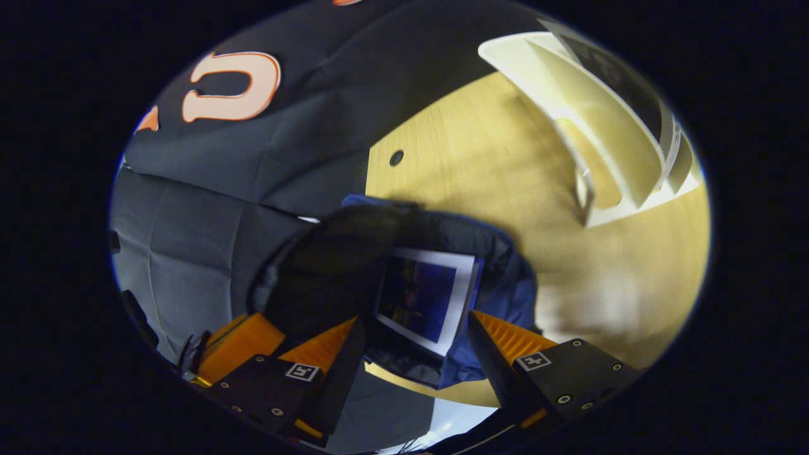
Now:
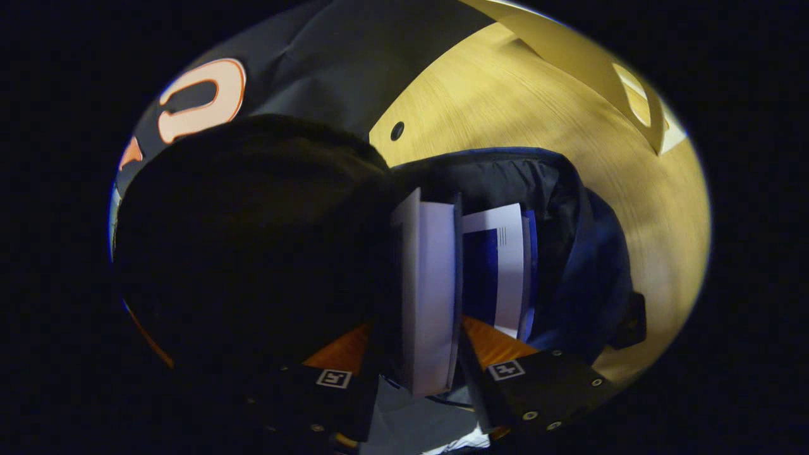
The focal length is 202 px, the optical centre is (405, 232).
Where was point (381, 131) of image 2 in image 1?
[381, 153]
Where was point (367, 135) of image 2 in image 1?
[368, 151]
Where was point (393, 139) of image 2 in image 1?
[391, 164]
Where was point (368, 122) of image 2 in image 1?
[371, 140]
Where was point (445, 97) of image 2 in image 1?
[446, 140]
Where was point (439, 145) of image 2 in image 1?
[430, 182]
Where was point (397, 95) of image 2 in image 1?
[403, 122]
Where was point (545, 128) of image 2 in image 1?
[517, 188]
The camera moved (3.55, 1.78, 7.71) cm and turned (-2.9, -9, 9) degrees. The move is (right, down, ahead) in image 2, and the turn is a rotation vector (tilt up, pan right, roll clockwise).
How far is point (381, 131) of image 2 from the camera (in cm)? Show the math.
In image 1: (381, 153)
Lens distortion: too large to triangulate
Depth ≈ 47.6 cm
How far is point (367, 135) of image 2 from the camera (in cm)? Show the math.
In image 1: (368, 151)
Lens distortion: too large to triangulate
Depth ≈ 54.0 cm
